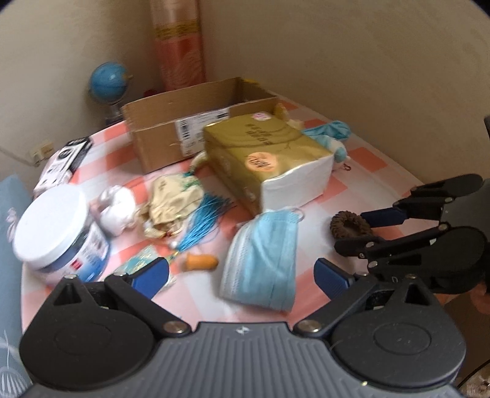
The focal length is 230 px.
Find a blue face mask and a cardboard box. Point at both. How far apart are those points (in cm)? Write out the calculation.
Blue face mask: at (259, 275), depth ≈ 17.0 cm
Cardboard box: at (169, 132), depth ≈ 27.2 cm
Difference in the image plane ≈ 18.3 cm
Depth difference = 27.2 - 17.0 = 10.2 cm
Straight-line distance = sqrt(difference in the image plane^2 + depth difference^2) = sqrt(18.3^2 + 10.2^2) = 21.0 cm
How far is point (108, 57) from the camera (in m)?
0.84
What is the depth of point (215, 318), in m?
0.17
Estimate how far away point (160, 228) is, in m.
0.21
